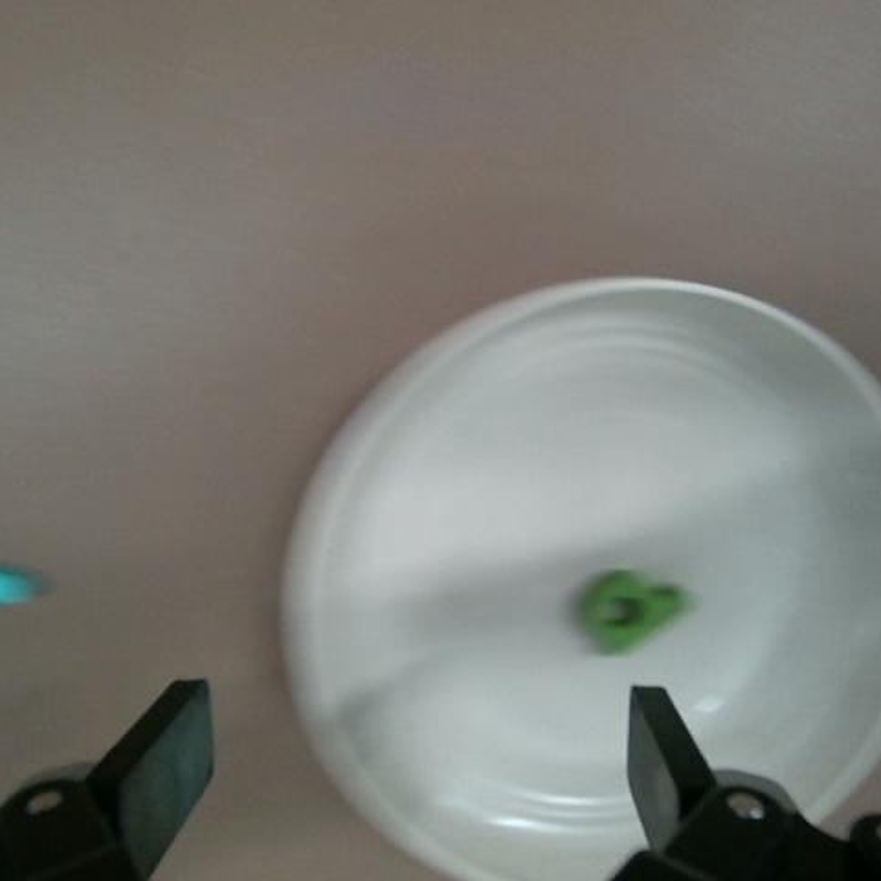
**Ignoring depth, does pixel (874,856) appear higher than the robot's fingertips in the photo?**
no

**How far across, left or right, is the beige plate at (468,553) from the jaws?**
1.0 centimeters right

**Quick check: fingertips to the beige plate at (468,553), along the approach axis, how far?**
6.5 centimeters

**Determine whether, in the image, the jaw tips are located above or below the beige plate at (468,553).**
below

